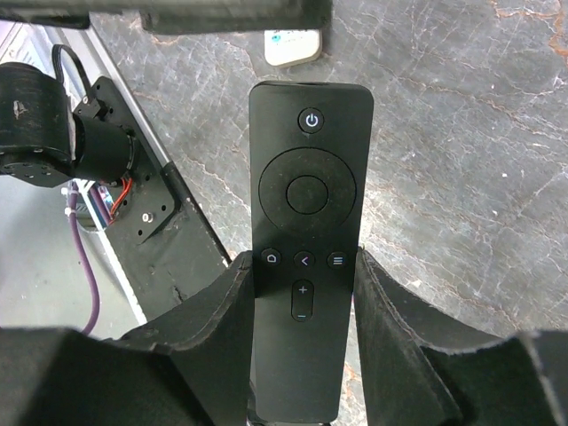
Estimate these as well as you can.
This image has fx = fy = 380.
- Which is the closer of the two, the spot at (244, 358) or the spot at (194, 152)?
- the spot at (244, 358)
- Check: the spot at (510, 105) nearer than 48 centimetres to camera? (yes/no)
- yes
- Checking: how far is the spot at (224, 82) from my camera right now in centimetres?
- 37.5 centimetres
- Tell which is farther away: the spot at (153, 133) or the spot at (344, 61).
- the spot at (153, 133)
- What's the range from the camera to the spot at (107, 250) in centimetres?
- 43.7 centimetres
- Could you work out the distance between the spot at (107, 250) and the spot at (153, 133) in centimetres?
- 14.0 centimetres
